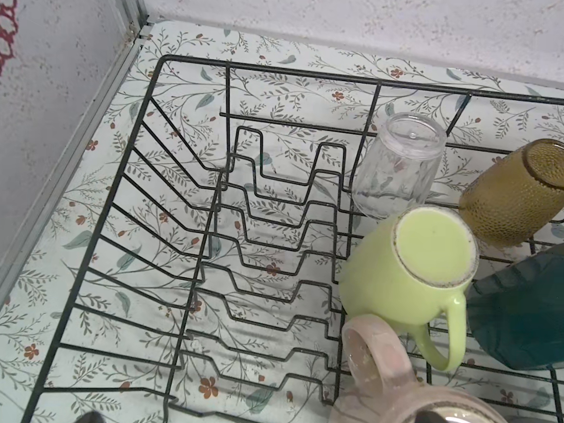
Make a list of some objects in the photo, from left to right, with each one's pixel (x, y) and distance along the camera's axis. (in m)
1. clear glass: [397, 173]; 0.300 m
2. light green mug: [418, 265]; 0.211 m

